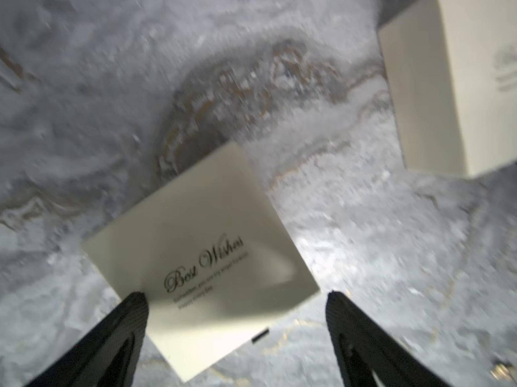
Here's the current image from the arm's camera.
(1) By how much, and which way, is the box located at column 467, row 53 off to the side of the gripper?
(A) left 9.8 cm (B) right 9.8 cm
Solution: B
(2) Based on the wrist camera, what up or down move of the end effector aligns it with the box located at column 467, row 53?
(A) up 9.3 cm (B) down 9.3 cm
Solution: A
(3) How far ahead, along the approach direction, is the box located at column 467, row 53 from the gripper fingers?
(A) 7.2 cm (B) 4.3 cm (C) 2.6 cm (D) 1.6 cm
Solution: B
